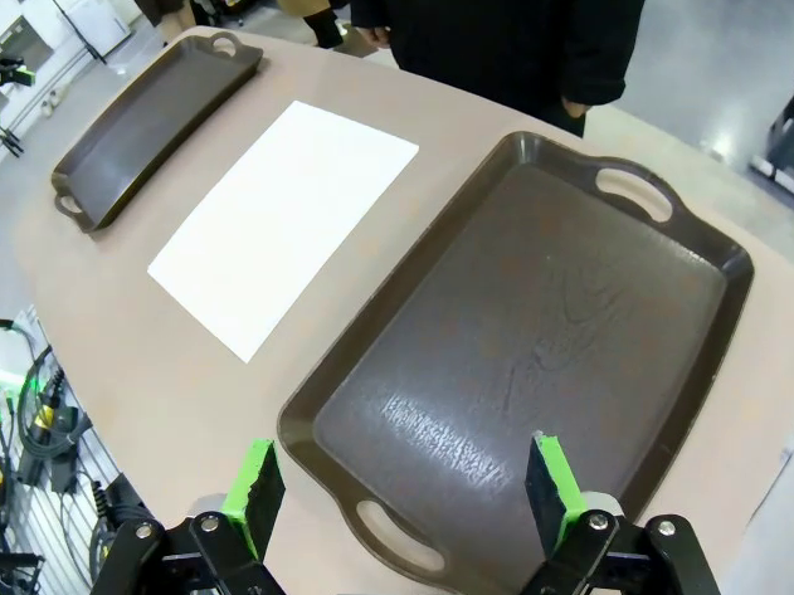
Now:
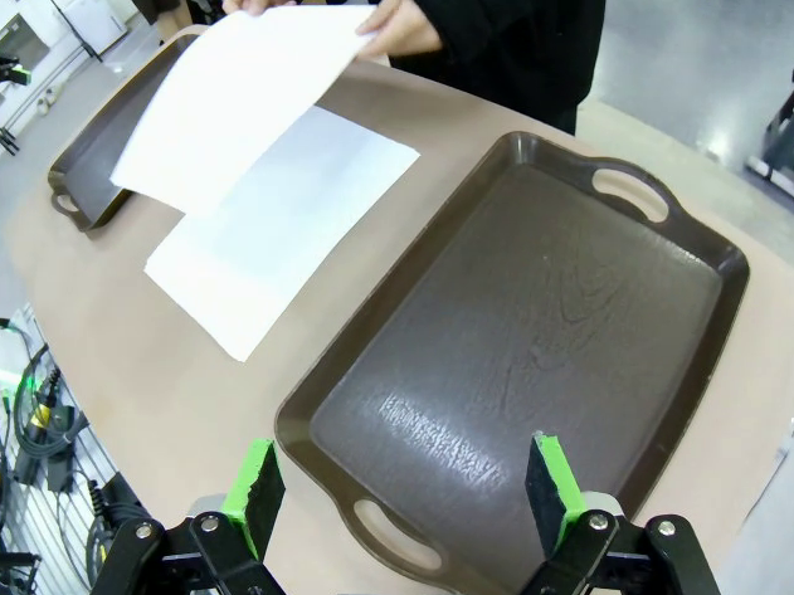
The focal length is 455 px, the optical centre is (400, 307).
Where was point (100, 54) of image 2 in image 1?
[103, 56]
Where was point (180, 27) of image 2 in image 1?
[184, 28]
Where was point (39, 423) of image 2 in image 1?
[43, 424]
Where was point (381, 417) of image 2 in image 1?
[384, 417]
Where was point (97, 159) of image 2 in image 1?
[100, 161]
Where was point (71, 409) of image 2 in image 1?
[74, 410]
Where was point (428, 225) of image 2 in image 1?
[431, 226]
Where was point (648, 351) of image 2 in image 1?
[652, 351]
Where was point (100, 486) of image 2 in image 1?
[103, 487]
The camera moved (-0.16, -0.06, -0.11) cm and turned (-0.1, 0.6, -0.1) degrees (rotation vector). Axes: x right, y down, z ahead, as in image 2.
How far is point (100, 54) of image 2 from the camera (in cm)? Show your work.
Match in image 1: (103, 56)
Lens distortion: too large to triangulate
Depth ≈ 267.2 cm
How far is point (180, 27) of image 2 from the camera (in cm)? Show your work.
Match in image 1: (184, 28)
Lens distortion: too large to triangulate
Depth ≈ 164.8 cm
